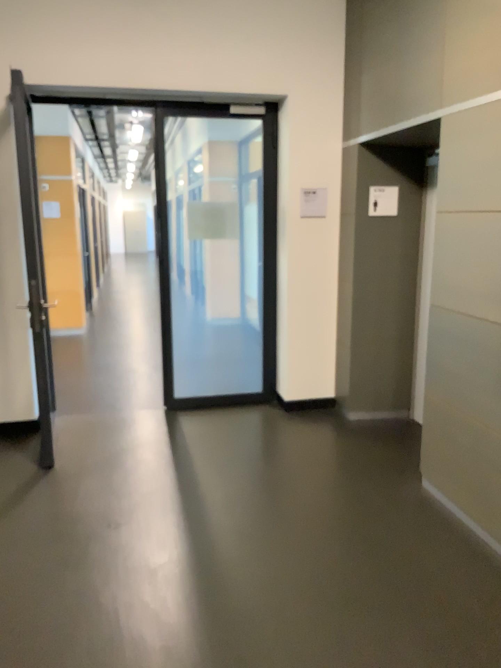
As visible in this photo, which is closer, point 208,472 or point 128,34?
point 208,472

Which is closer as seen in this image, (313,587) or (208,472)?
(313,587)

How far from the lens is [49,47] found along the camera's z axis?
3.78m

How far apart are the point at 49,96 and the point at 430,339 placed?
9.84 ft

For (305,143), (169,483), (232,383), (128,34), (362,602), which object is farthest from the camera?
(232,383)

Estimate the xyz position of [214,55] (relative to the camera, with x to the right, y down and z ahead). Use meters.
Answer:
(-0.25, -1.94, 4.02)

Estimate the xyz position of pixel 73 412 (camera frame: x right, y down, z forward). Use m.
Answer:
(-1.42, 0.69, 4.55)

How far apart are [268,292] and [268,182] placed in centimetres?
88

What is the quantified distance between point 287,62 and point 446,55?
1.55 meters

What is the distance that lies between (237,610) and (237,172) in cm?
324

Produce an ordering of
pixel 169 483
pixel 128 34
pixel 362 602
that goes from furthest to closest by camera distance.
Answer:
pixel 128 34, pixel 169 483, pixel 362 602

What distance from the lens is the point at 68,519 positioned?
3006 millimetres

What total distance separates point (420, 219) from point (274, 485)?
2.23 m

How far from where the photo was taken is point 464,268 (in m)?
2.81

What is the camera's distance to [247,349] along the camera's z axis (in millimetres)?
4797

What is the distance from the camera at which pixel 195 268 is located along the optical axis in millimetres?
4586

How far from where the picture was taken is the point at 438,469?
10.3 feet

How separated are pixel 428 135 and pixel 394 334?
1453 millimetres

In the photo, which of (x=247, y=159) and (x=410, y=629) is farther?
(x=247, y=159)

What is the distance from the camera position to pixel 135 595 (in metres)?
2.40

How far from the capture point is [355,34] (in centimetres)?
402

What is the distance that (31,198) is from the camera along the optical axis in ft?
13.0

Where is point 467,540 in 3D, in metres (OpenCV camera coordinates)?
(1.08, 1.06, 2.81)
